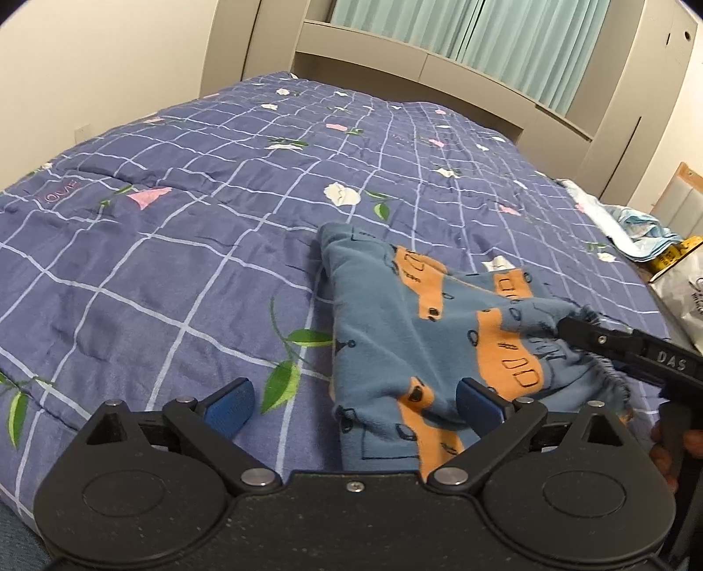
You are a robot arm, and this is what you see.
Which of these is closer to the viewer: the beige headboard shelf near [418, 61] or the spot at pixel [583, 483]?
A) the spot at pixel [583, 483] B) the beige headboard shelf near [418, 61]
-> A
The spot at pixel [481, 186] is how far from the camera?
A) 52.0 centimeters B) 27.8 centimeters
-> A
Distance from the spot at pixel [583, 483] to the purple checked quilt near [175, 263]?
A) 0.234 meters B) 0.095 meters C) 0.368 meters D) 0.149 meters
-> A
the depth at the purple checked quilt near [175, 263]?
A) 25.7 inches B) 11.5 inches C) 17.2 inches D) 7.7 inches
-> D
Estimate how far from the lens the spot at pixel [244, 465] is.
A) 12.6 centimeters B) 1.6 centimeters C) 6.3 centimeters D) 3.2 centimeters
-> C
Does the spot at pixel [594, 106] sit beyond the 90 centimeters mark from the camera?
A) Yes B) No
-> A
